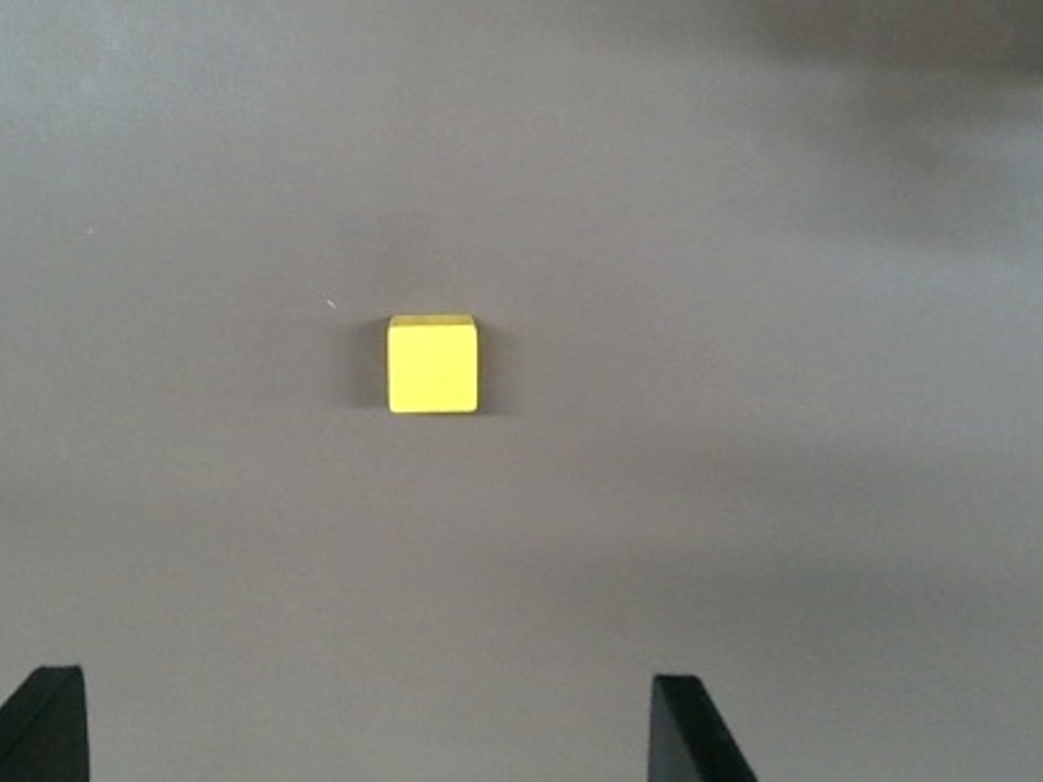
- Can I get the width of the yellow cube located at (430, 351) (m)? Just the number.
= 0.050
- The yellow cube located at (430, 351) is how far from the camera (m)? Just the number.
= 0.536
